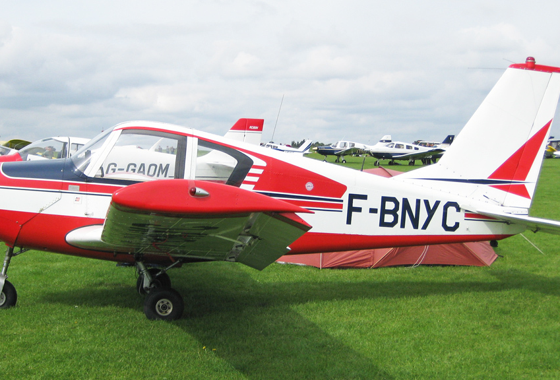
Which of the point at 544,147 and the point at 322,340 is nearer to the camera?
the point at 322,340

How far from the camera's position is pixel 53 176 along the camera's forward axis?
5.49m

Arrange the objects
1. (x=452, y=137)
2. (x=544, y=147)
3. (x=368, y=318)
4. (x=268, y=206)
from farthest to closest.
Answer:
(x=452, y=137) > (x=544, y=147) > (x=368, y=318) > (x=268, y=206)

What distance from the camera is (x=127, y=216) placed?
3821mm

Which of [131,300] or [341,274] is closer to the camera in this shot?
[131,300]

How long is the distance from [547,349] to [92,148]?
5.16 metres

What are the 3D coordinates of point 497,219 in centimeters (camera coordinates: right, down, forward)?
(277, 38, 656)

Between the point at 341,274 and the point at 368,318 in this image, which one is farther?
the point at 341,274

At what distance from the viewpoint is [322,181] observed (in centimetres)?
608

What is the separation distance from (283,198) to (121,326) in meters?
2.27

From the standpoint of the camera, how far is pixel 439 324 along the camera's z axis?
567 cm

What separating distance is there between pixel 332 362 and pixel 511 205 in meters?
3.68

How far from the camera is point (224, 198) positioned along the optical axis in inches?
133

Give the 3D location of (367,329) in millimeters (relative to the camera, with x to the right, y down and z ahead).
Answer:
(938, 1508, 5465)

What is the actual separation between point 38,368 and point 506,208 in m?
5.80

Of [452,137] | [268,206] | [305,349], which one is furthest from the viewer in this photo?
[452,137]

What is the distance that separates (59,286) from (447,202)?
5304 millimetres

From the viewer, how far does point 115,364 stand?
4430 millimetres

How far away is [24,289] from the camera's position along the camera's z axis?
6615 millimetres

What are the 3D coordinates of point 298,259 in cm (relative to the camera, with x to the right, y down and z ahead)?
(30, 117, 844)

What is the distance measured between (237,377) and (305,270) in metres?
3.95

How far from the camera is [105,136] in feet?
18.5

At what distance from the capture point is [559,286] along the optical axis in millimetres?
7294
